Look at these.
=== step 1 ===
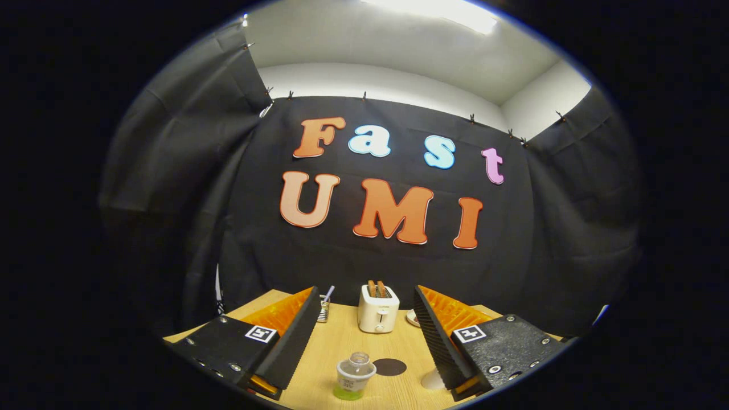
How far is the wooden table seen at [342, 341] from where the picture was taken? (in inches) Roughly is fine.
16 inches.
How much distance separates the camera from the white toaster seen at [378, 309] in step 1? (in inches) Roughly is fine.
20 inches.
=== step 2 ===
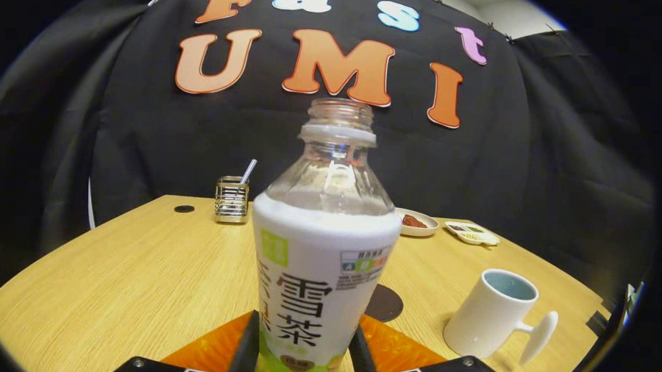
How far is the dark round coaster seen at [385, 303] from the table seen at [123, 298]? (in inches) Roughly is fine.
12 inches.
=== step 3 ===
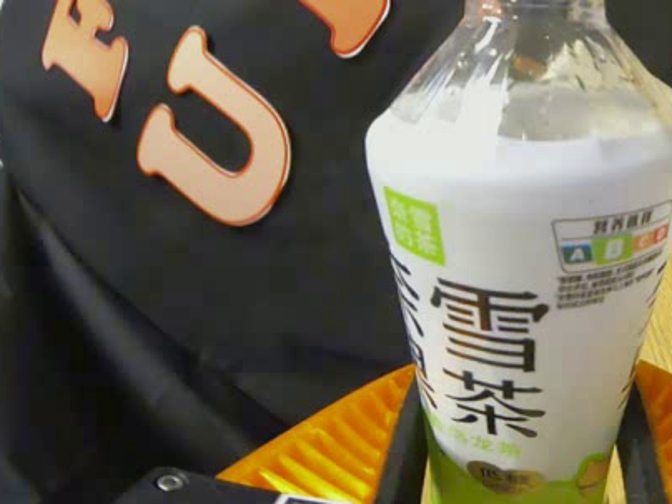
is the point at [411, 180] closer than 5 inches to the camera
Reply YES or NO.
YES.
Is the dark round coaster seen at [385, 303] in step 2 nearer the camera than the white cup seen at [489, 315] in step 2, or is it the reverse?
The white cup.
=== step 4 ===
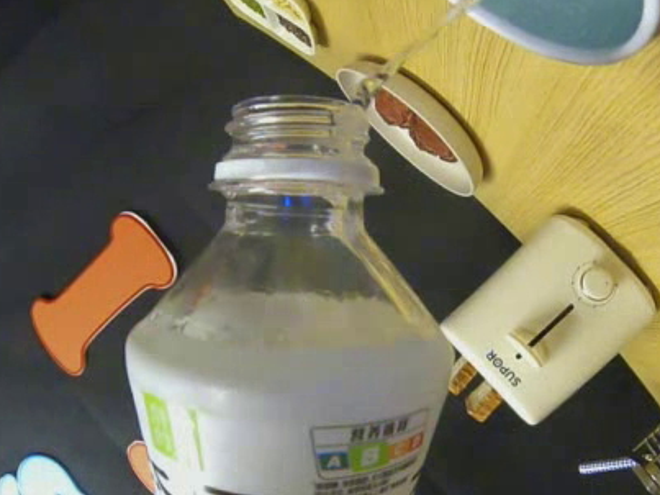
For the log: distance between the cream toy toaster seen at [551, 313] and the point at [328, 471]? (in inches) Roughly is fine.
14 inches.
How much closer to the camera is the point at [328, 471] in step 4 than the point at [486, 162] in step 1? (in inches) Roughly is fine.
34 inches.
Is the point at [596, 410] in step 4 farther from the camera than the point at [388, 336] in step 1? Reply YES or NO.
YES.
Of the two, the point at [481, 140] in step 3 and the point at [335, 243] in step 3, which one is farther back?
The point at [335, 243] in step 3.
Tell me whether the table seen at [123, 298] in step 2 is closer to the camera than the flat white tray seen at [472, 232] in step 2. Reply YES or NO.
YES.
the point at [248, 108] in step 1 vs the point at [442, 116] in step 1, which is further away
The point at [442, 116] in step 1.
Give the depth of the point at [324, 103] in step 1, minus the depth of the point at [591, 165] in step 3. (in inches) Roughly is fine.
37 inches.
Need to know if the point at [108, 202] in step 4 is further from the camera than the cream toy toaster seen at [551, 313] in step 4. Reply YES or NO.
YES.
